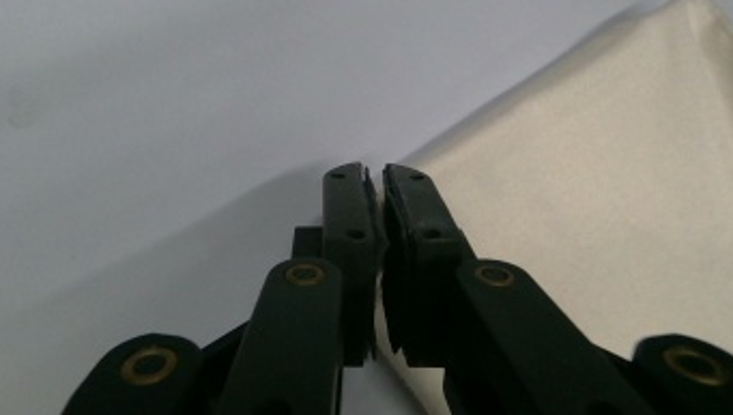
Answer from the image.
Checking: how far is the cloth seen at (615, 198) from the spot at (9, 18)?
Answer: About 16.4 centimetres.
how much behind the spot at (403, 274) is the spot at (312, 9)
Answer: About 4.1 centimetres.
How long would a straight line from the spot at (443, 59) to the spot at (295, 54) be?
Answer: About 4.2 centimetres.
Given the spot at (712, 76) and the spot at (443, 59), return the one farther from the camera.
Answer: The spot at (712, 76).
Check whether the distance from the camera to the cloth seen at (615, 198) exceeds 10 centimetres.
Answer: Yes.
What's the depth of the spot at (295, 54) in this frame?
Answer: About 11.9 centimetres.
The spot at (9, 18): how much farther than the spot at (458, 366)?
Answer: About 2.4 centimetres.
